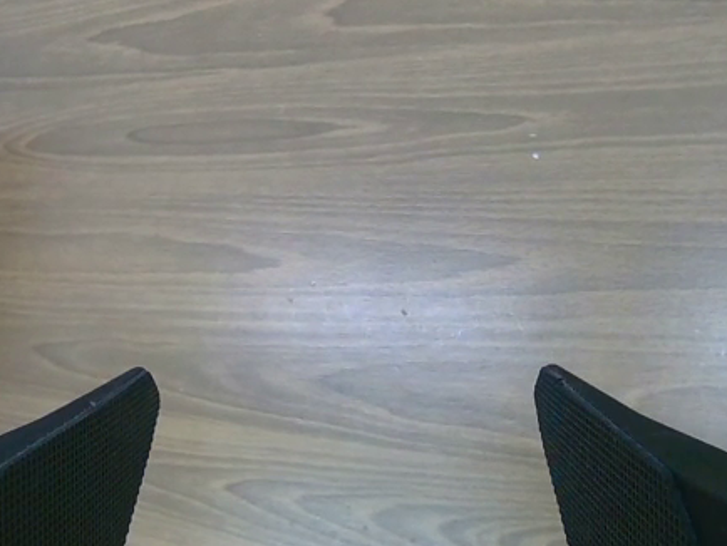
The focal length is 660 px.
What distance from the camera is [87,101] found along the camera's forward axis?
0.462 metres

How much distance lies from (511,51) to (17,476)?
1.045 feet

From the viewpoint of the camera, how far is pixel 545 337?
315 millimetres

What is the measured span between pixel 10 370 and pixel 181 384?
0.479 feet

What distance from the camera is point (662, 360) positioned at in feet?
0.960

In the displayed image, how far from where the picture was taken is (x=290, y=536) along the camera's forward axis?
348 millimetres

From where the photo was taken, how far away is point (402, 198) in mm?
356

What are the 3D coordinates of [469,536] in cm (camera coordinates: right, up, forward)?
(5.1, -12.7, 31.2)

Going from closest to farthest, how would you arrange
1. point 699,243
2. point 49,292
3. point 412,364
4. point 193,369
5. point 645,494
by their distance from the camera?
point 645,494 → point 699,243 → point 412,364 → point 193,369 → point 49,292

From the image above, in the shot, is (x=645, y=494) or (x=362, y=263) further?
(x=362, y=263)

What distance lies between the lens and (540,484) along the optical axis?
0.304 meters

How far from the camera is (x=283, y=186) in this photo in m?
0.387

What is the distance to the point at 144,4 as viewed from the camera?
1.496ft

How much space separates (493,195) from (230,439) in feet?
0.653

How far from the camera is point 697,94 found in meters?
0.306

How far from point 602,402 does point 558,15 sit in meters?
0.276

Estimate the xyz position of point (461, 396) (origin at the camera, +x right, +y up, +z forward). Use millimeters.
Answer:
(49, -61, 326)

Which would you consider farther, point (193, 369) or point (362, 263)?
point (193, 369)

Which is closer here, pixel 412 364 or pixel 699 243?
pixel 699 243

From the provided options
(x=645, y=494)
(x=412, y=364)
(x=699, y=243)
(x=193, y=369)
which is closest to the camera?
(x=645, y=494)

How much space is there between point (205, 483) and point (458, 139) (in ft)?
0.784

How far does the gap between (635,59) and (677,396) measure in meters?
0.162

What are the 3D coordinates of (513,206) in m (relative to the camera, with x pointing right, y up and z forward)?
(0.075, 0.033, 0.331)
